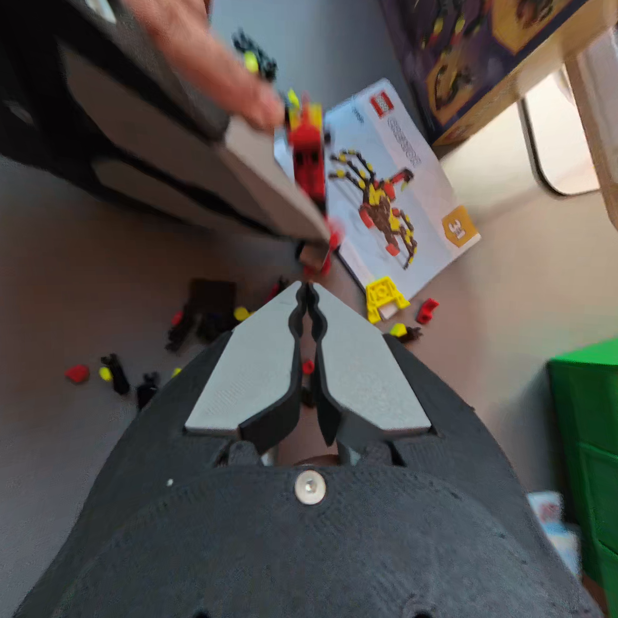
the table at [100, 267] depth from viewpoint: 14 cm
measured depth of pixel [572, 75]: 16 cm
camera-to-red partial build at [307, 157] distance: 14 cm
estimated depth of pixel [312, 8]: 18 cm
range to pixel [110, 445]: 14 cm
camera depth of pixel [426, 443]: 6 cm
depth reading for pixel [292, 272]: 17 cm
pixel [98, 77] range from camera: 7 cm
